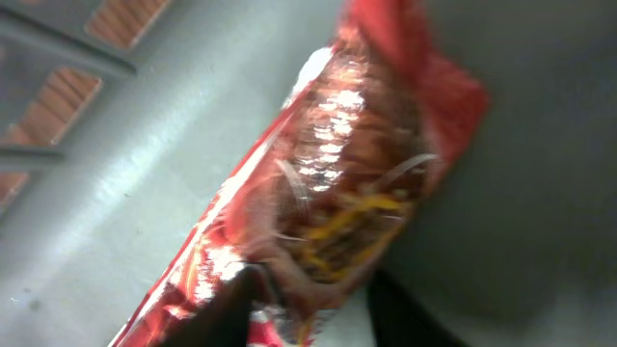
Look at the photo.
Report the depth value at pixel x=460, y=111. Give it in millimetres. Answer: 80 millimetres
When you look at this picture and think about how far things are from the camera, which would you say is nearer, pixel x=147, y=135 or pixel x=120, y=38? Answer: pixel x=120, y=38
Guess how far pixel x=213, y=227 is from the lens. Give it in millimetres. Answer: 81 millimetres
When you look at this picture and think about how far things are from the camera, which would you say is nearer, pixel x=263, y=271 or pixel x=188, y=187? Answer: pixel x=263, y=271
need distance pixel x=188, y=187 to pixel x=467, y=172
Give it in millimetres. Answer: 88 millimetres
Pixel x=467, y=172 is how far from the camera, in millimetres? Answer: 91 millimetres
How far does pixel x=263, y=271 sit from pixel x=213, y=227, in millimetres? Answer: 18 millimetres
Next, the distance between pixel x=147, y=135 and pixel x=120, y=38. Give it in millimetres. Answer: 32 millimetres
